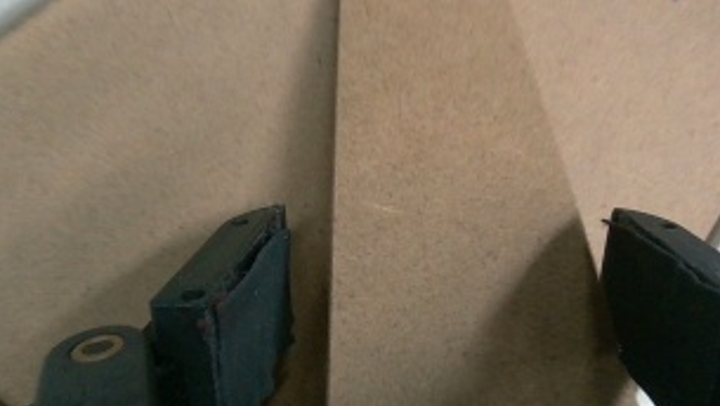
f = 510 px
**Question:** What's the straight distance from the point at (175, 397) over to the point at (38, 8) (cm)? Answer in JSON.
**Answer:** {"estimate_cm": 9.1}

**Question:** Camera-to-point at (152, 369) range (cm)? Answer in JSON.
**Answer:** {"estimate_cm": 6.1}

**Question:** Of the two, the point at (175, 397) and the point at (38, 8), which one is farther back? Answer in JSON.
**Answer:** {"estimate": "point at (38, 8)"}

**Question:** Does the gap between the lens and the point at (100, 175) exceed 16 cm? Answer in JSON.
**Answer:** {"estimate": false}

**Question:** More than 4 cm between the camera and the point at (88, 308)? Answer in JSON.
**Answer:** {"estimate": true}

